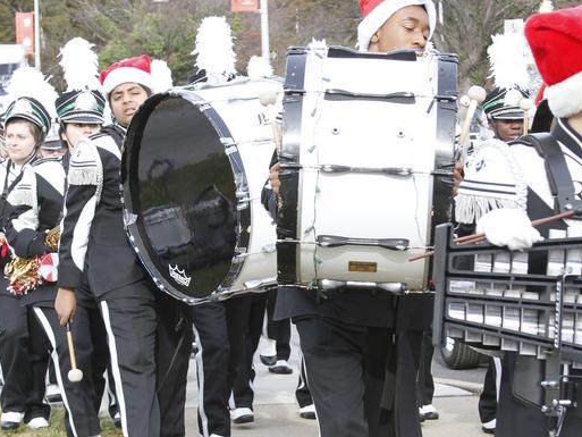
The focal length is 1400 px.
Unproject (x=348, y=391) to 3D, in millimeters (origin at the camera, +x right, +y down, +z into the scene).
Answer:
(197, 587, 4747)

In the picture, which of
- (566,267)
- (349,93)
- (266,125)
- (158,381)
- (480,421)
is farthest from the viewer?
(480,421)

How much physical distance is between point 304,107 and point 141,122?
5.94 ft

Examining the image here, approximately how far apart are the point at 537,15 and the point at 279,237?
3.39 feet

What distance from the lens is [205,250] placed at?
18.7ft

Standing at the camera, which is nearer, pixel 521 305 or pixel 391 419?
pixel 521 305

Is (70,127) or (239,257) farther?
(70,127)

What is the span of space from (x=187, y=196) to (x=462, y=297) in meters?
2.55

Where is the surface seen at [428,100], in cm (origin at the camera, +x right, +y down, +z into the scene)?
(41, -36, 423)

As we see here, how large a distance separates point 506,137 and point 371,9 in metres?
3.39

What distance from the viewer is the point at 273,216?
4.47 meters

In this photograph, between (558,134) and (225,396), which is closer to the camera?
(558,134)

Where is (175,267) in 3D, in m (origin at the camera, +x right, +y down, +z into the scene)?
(-0.49, 0.21, 5.90)

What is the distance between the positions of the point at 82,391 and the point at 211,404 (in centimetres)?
69

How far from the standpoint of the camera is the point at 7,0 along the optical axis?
68099mm

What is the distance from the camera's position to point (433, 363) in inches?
457

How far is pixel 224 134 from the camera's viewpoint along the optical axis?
491 cm

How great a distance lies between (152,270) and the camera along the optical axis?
5845 millimetres

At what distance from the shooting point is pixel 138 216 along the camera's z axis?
608 cm

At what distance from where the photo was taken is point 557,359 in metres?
3.46

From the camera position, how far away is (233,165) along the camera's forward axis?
4.82 metres

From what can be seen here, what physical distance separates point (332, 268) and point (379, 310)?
1.50ft

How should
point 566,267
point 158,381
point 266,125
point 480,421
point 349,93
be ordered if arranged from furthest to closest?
point 480,421 > point 158,381 > point 266,125 > point 349,93 > point 566,267
